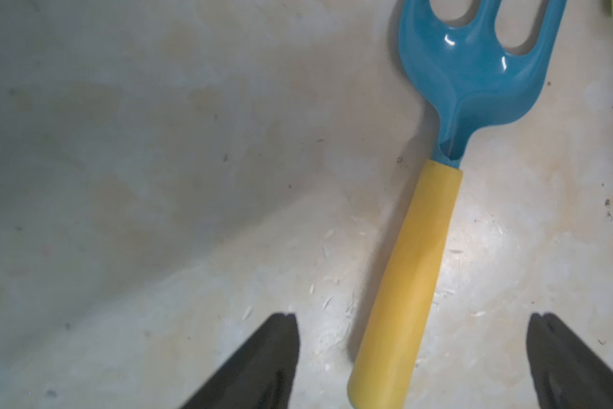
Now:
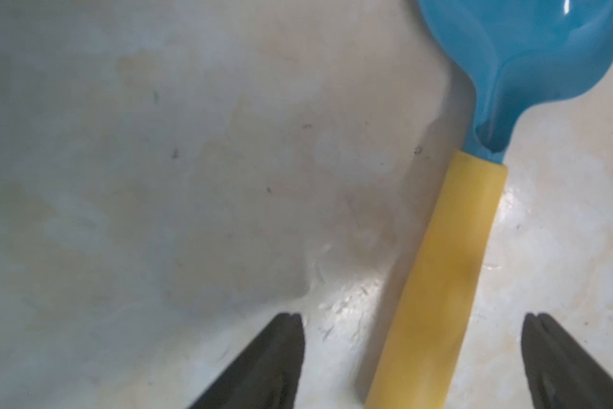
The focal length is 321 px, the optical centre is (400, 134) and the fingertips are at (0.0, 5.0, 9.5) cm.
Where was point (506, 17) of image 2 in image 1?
[461, 68]
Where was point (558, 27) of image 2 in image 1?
[498, 74]
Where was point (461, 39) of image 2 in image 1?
[429, 82]
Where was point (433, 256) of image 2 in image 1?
[408, 241]
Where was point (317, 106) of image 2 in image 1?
[328, 126]
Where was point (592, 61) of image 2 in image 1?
[523, 97]
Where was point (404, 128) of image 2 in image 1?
[389, 143]
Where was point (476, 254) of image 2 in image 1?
[440, 239]
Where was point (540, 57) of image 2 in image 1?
[486, 94]
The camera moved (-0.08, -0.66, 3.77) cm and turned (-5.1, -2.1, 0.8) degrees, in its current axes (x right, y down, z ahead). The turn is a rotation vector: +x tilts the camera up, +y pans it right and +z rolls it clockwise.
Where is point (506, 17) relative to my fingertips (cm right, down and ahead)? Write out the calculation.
Match in image 1: (461, 68)
Lens distortion: small
With the camera's turn undone = (461, 68) rotated by (5.1, 2.1, -0.8) degrees = (474, 36)
Disparity in x = 474 − 506 = -32 px
Pixels from centre = 474 − 400 = 74 px
Depth = (focal length × move right − pixels from centre × move ahead) / disparity = (321 × (-0.08) − 74 × 3.77) / (-32) = (-25.68 − 278.98) / (-32) = -304.66 / (-32) = 9.5 cm
Right of the camera ≈ 3.1 cm
Down from the camera ≈ -3.3 cm
Offset = (right, down, depth) − fingertips = (3.1, -3.3, 9.5) − (0.0, 5.0, 9.5) = (3.1, -8.3, 0.0) cm
Between the fingers? no
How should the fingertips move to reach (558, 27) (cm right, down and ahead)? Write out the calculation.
Match in image 1: (498, 74)
Lens distortion: small
With the camera's turn undone = (498, 74) rotated by (5.1, 2.1, -0.8) degrees = (512, 41)
Disparity in x = 512 − 558 = -46 px
Pixels from centre = 512 − 400 = 112 px
Depth = (focal length × move right − pixels from centre × move ahead) / disparity = (321 × (-0.08) − 112 × 3.77) / (-46) = (-25.68 − 422.24) / (-46) = -447.92 / (-46) = 9.7 cm
Right of the camera = (x − centre x) × depth / focal length = (558 − 400) × 9.7 / 321 = 4.8 cm
Down from the camera = (y − centre y) × depth / focal length = (27 − 134) × 9.7 / 321 = -3.2 cm
Offset = (right, down, depth) − fingertips = (4.8, -3.2, 9.7) − (0.0, 5.0, 9.5) = (4.8, -8.2, 0.2) cm
Between the fingers? no
